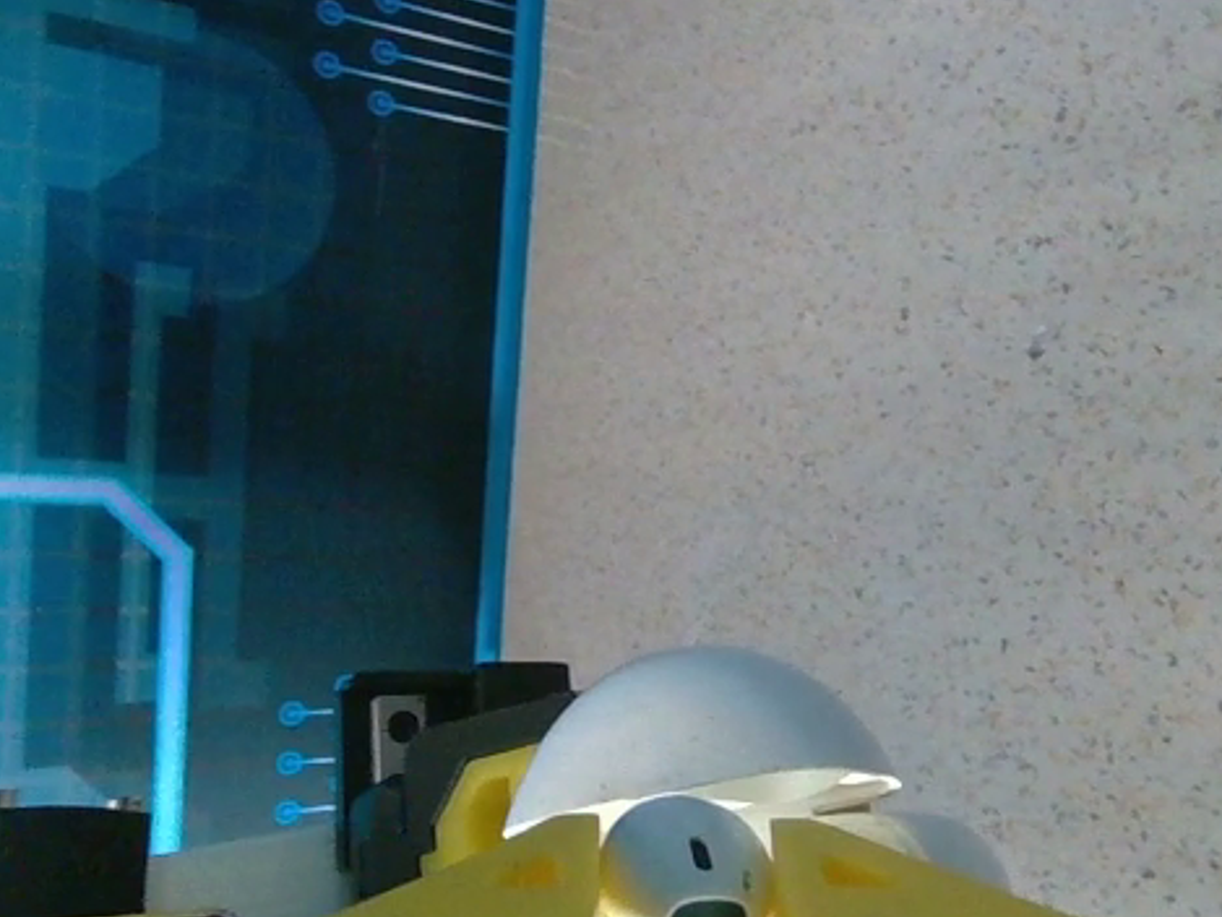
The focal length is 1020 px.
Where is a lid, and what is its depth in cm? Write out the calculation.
Location: (699, 730)
Edges: (541, 745), (861, 721)
Span in the image = √((861 − 541)² + (745 − 721)²) = 321 px
Real span ≈ 3.4 cm
Distance from the camera = focal length × real span / span in the image = 1020 × 3.4 / 321 = 10.8 cm
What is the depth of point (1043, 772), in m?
0.308
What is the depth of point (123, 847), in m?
0.148
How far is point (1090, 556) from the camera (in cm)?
29.7
